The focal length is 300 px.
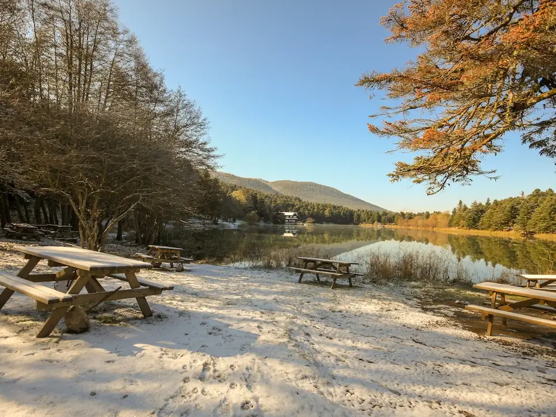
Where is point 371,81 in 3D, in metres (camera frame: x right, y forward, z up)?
(2.15, 7.24, 2.96)

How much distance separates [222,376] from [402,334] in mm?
3025

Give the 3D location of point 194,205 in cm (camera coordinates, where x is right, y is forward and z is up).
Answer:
(-482, 1716, 14)

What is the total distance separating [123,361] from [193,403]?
0.91 metres

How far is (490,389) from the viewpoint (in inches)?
123

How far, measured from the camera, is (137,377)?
2.53 metres

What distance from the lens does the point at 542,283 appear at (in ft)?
25.3

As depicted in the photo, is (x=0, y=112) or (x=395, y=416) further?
(x=0, y=112)

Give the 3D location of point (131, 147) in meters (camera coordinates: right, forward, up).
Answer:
(-4.61, 9.29, 1.91)

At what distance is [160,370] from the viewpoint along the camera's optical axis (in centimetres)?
271

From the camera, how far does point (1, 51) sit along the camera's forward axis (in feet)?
25.5

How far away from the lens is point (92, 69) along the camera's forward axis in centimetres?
1330

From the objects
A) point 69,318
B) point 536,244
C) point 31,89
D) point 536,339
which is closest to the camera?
point 69,318

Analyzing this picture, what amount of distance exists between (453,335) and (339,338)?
1959mm

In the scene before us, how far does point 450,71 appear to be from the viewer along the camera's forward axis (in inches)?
250

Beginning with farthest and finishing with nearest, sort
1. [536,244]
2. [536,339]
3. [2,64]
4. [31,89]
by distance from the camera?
[536,244], [31,89], [2,64], [536,339]

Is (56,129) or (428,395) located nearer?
(428,395)

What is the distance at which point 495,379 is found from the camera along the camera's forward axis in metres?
3.33

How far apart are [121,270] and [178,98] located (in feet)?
56.2

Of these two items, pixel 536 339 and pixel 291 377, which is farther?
pixel 536 339

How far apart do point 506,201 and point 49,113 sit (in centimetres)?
7302

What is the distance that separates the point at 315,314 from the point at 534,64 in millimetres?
5600

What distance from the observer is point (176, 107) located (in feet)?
59.2
